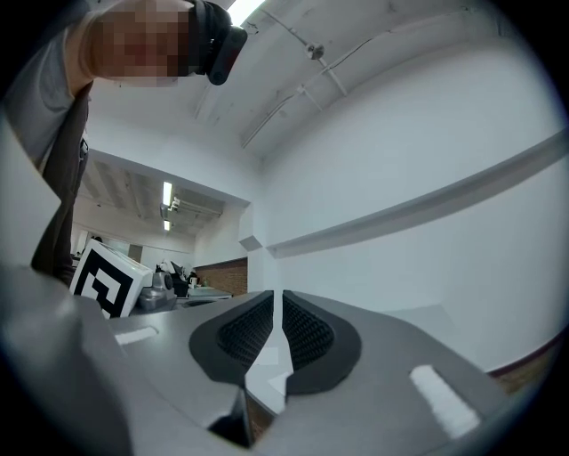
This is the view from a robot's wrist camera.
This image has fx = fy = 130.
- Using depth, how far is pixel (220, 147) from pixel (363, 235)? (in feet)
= 7.1
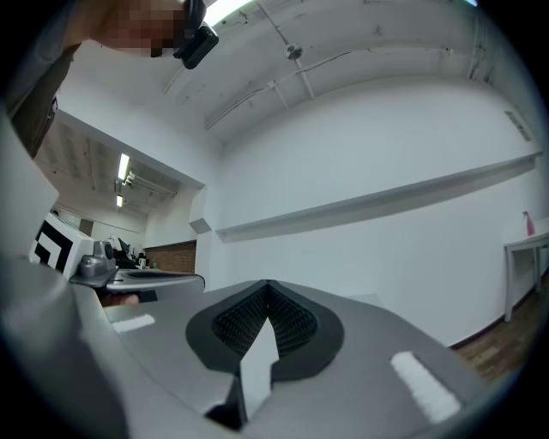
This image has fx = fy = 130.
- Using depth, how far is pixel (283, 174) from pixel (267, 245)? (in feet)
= 2.5
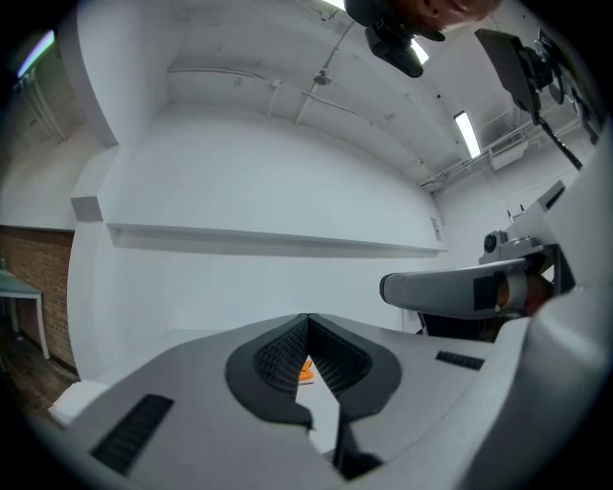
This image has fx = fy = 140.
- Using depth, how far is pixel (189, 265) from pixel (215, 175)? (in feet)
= 2.4
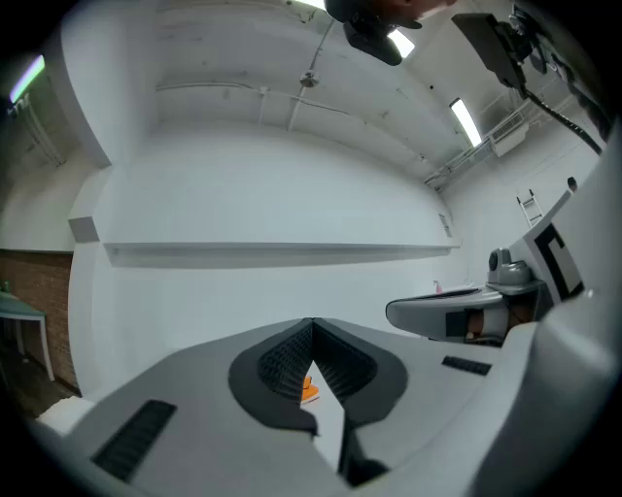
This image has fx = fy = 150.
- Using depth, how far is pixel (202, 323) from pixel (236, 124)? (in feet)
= 6.7
